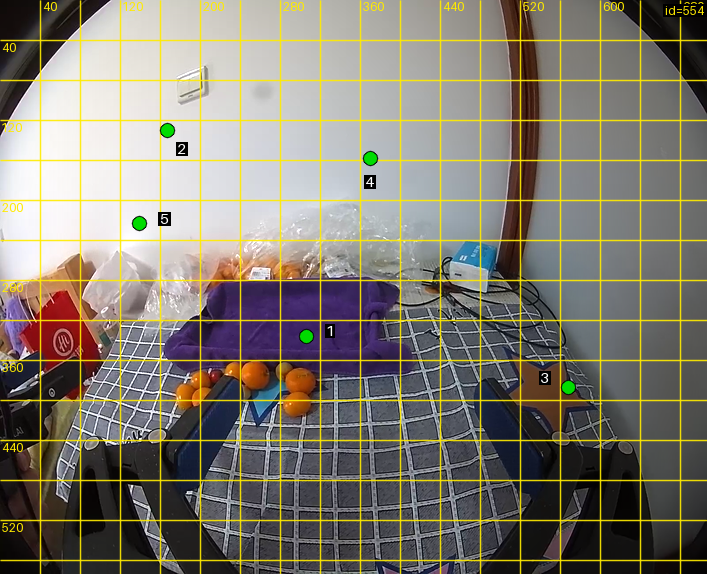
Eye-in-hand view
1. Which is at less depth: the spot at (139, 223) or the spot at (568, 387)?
the spot at (568, 387)
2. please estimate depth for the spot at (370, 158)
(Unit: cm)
roughly 56.6 cm
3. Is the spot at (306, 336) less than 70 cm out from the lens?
yes
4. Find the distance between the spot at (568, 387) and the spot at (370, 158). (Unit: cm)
roughly 60.7 cm
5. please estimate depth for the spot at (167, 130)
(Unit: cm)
roughly 47.1 cm
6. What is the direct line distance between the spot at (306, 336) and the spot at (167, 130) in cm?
roughly 65.0 cm
